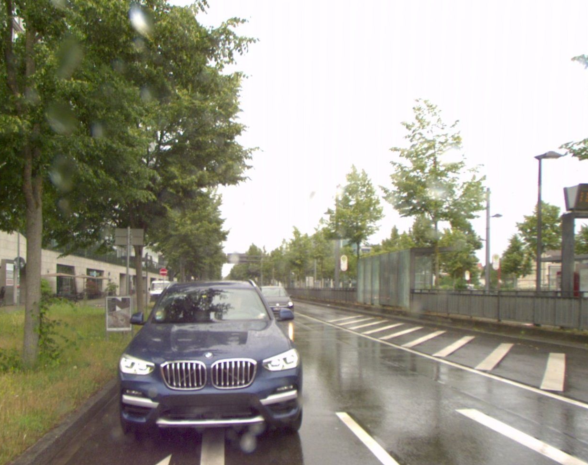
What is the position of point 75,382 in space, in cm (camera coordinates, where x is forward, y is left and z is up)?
(599, 338, -228)

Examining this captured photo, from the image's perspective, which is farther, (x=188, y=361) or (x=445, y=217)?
(x=445, y=217)

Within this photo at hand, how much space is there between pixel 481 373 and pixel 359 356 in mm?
2677

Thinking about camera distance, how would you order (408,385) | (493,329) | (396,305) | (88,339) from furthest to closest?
(396,305) → (493,329) → (88,339) → (408,385)

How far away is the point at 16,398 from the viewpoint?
4.84 metres

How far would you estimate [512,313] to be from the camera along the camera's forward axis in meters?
13.0

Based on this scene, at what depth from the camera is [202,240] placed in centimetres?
3447

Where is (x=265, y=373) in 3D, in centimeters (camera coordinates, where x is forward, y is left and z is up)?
(383, 28, -128)

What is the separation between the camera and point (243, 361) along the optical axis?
3905 millimetres

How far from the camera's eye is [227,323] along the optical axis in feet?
19.8

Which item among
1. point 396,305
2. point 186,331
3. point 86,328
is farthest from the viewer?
point 396,305

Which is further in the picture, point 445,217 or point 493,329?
point 445,217

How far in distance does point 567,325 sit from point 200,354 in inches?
399

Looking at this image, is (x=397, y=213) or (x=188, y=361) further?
(x=397, y=213)

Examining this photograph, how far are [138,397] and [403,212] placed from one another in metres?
15.2

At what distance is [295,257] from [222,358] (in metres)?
42.8

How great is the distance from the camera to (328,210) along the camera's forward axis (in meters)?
28.7

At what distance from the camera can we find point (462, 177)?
696 inches

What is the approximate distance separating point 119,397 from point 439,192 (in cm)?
1559

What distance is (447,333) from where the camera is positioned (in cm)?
1474

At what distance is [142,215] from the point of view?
15716mm

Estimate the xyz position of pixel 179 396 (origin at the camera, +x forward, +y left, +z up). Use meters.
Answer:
(3.52, 1.01, -1.42)

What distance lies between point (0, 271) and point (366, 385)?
30.9 metres
